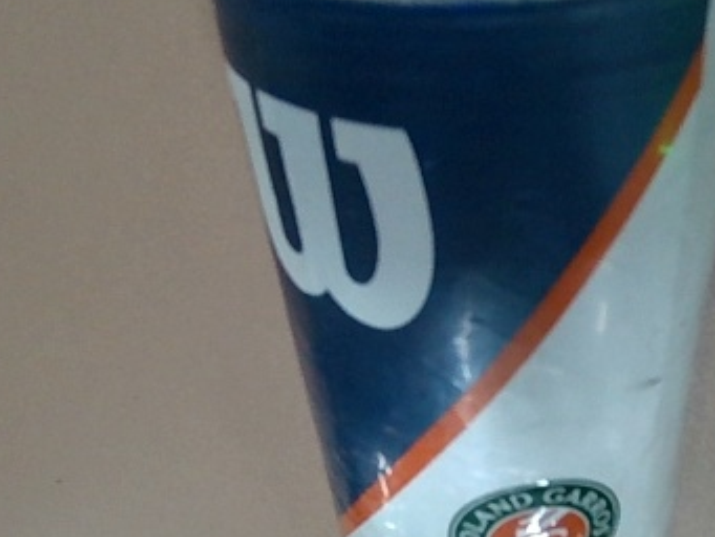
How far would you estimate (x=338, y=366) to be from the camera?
0.394ft

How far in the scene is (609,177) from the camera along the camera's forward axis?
0.090 meters

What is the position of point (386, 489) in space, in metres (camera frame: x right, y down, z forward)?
(0.005, 0.036, 0.131)

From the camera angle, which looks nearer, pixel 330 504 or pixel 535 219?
pixel 535 219

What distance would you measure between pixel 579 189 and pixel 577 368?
0.028 meters

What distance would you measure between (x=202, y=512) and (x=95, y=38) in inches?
6.56

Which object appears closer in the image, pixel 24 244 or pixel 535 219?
pixel 535 219

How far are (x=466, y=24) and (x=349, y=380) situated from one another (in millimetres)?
58

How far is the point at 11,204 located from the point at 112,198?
3.1 centimetres

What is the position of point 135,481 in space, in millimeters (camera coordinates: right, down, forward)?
(-74, 73, 287)

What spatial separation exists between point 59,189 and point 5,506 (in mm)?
161

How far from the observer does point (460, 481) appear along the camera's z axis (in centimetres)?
12.1

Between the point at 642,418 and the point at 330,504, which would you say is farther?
the point at 330,504

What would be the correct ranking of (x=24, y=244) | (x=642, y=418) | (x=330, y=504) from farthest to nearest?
1. (x=330, y=504)
2. (x=24, y=244)
3. (x=642, y=418)

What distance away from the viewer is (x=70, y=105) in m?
0.201

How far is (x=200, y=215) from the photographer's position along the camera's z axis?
20.8 centimetres

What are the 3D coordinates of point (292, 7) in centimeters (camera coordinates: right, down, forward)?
(-0.6, -2.7, 8.7)

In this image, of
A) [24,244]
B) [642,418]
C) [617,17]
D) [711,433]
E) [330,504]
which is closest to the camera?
[617,17]

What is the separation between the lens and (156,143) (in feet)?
0.654

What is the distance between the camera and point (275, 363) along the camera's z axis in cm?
23.1

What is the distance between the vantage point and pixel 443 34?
82mm

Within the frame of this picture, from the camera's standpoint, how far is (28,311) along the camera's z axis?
0.250 m

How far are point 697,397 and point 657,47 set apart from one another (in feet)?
0.436
